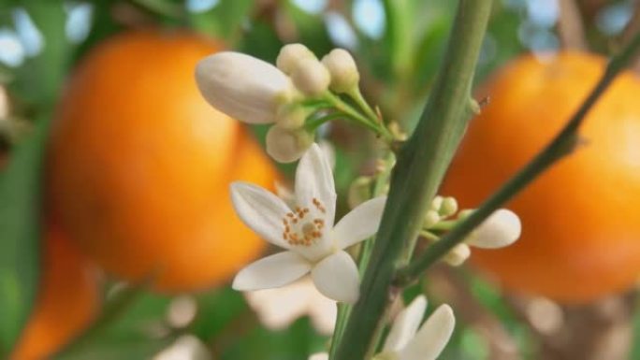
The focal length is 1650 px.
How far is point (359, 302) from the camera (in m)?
0.311
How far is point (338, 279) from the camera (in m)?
0.312
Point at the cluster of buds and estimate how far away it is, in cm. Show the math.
Position in the image: (276, 91)
Opposite edges: (201, 91), (358, 93)
Apparent span = sqrt((358 - 201)^2 + (93 - 91)^2) = 157 px
Real span: about 3.0 cm
Depth = focal length * real span / apparent span = 1650 * 3.0 / 157 = 31.5 cm
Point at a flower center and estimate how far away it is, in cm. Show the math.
Position in the image: (303, 225)
Opposite edges: (287, 242), (323, 206)
Apparent span = sqrt((323 - 287)^2 + (242 - 206)^2) = 51 px
Real span: about 1.0 cm
Depth = focal length * real span / apparent span = 1650 * 1.0 / 51 = 32.4 cm
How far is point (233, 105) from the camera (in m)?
0.319
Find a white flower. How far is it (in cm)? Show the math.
Position in the image: (306, 232)
Opposite edges: (233, 183), (358, 279)
Apparent span = sqrt((358 - 233)^2 + (279 - 183)^2) = 158 px
Real span: about 3.1 cm
Depth = focal length * real span / apparent span = 1650 * 3.1 / 158 = 32.4 cm
